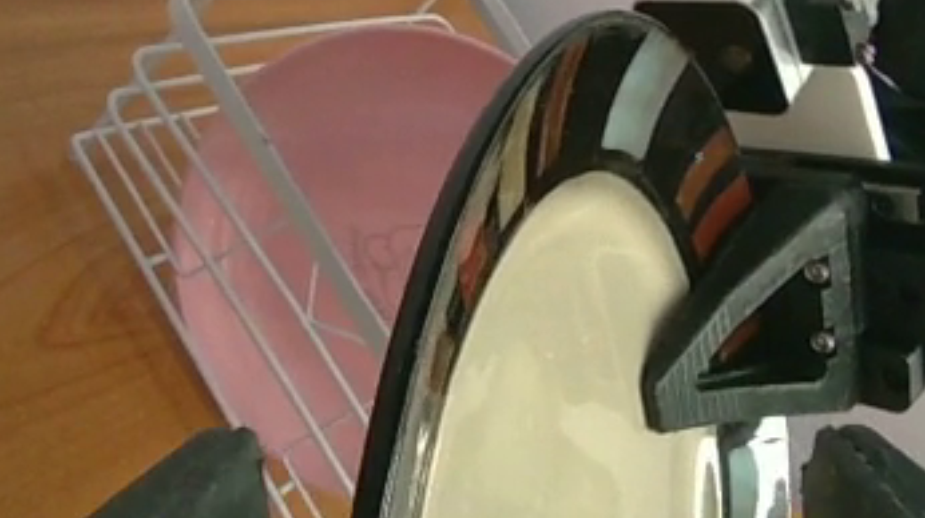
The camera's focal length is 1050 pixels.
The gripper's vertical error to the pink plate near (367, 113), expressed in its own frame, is 11.0 centimeters down.
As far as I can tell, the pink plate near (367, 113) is 43.0 centimeters from the camera.
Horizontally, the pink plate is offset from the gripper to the left.
